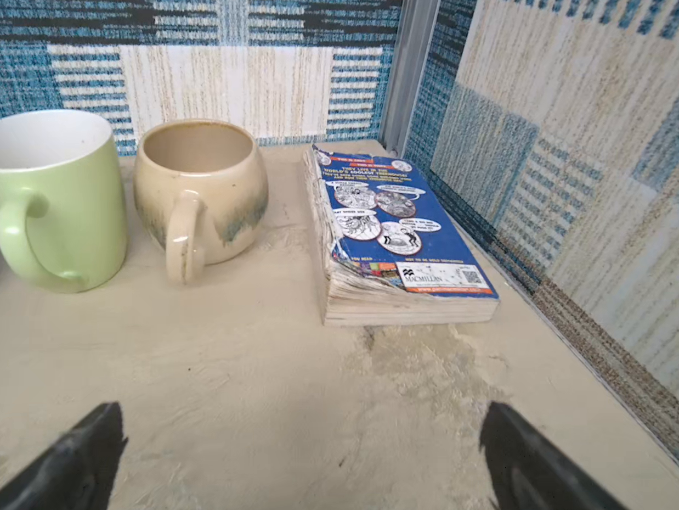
<question>Would light from a torch held at the beige mug at pixel [202, 190] have to travel right or left across the picture to reach the blue book? Format: JSON</question>
<answer>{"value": "right"}</answer>
<question>To make space for a caption beside the beige mug at pixel [202, 190], away from the green mug at pixel [33, 200], should the image be padded on the right or left edge? Format: JSON</question>
<answer>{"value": "right"}</answer>
<question>Assuming the lens faces south, is the green mug at pixel [33, 200] west or east of the blue book? Format: JSON</question>
<answer>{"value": "east"}</answer>
<question>If this photo were flipped upside down, would the blue book appear below the beige mug at pixel [202, 190]? Format: JSON</question>
<answer>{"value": "no"}</answer>
